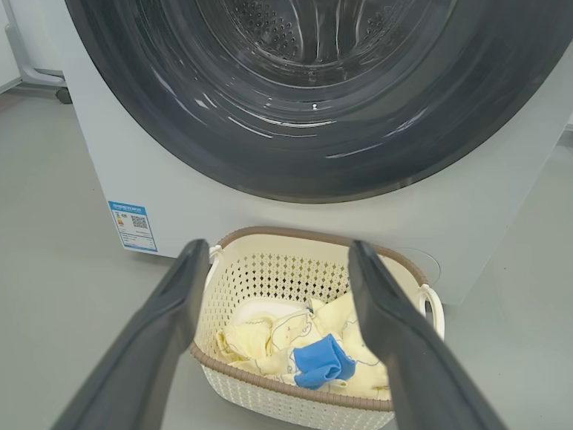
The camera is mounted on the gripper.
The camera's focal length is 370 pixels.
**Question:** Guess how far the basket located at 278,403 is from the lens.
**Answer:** 396 millimetres

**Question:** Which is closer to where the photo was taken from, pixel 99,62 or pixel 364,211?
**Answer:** pixel 99,62

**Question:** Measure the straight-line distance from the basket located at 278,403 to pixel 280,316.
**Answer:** 182 millimetres

